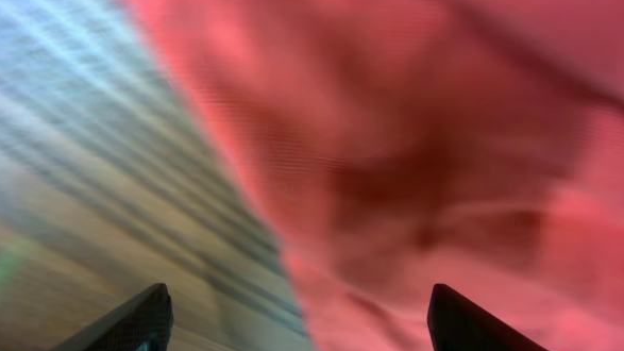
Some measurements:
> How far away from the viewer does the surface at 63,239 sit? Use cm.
11.5 centimeters
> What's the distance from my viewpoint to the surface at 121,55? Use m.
0.080 meters
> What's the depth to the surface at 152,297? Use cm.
8.3 centimeters
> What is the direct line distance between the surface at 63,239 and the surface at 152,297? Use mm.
57 millimeters
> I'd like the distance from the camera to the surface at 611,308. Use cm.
12.3 centimeters
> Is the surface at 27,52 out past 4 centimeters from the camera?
Yes
